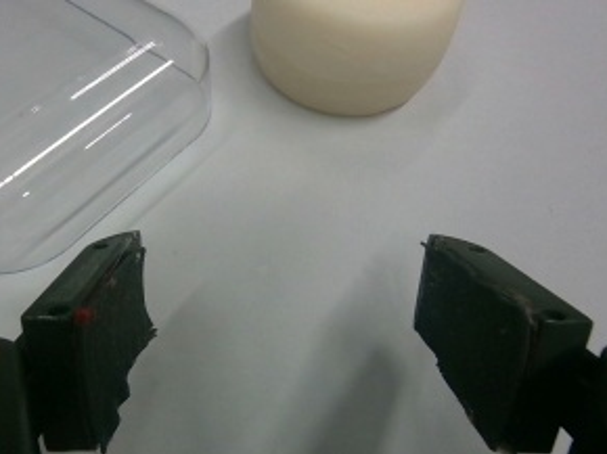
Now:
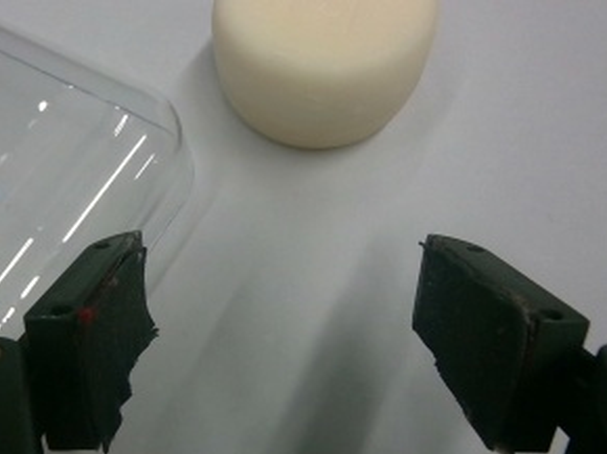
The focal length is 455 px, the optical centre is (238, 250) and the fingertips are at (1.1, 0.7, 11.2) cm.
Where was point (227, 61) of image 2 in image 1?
[261, 4]
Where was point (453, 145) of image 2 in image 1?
[463, 137]
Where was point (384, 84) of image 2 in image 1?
[410, 45]
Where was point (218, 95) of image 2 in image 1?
[246, 55]
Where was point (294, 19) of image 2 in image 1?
out of view
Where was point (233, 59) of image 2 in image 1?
[268, 1]
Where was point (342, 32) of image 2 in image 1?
out of view
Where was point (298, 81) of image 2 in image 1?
[330, 23]
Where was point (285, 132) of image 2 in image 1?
[306, 87]
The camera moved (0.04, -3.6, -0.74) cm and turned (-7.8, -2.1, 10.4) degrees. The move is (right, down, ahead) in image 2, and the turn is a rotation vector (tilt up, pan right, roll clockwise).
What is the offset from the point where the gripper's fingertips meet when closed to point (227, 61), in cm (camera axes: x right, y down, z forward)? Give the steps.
Match in image 1: (261, 4)
Lens distortion: small
With the camera's turn undone = (261, 4) rotated by (7.8, 2.1, -10.4) degrees = (226, -85)
Shift in y = -85 - 61 = -146 px
Pixels from centre = -85 - 250 = -335 px
Depth = (focal length · move down - pixels from centre · move ahead) / shift = (455 · (-3.6) - (-335) · (-0.74)) / (-146) = (-1638 - 247.9) / (-146) = -1885.9 / (-146) = 12.9 cm
Right of the camera = (x - centre x) · depth / focal length = (227 - 238) · 12.9 / 455 = -0.3 cm
Down from the camera = (y - centre y) · depth / focal length = (61 - 250) · 12.9 / 455 = -5.4 cm
From the fingertips = (right, down, depth) - fingertips = (-0.3, -5.4, 12.9) - (1.1, 0.7, 11.2) = (-1.4, -6.1, 1.7) cm
Between the fingers? no
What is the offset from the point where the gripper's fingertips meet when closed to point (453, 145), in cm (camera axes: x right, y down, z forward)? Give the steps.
Match in image 1: (463, 137)
Lens distortion: small
With the camera's turn undone = (463, 137) rotated by (7.8, 2.1, -10.4) degrees = (465, 22)
Shift in y = 22 - 145 = -123 px
Pixels from centre = 22 - 250 = -228 px
Depth = (focal length · move down - pixels from centre · move ahead) / shift = (455 · (-3.6) - (-228) · (-0.74)) / (-123) = (-1638 - 168.72) / (-123) = -1806.72 / (-123) = 14.7 cm
Right of the camera = (x - centre x) · depth / focal length = (453 - 238) · 14.7 / 455 = 6.9 cm
Down from the camera = (y - centre y) · depth / focal length = (145 - 250) · 14.7 / 455 = -3.4 cm
From the fingertips = (right, down, depth) - fingertips = (6.9, -3.4, 14.7) - (1.1, 0.7, 11.2) = (5.8, -4.1, 3.5) cm
Between the fingers? no
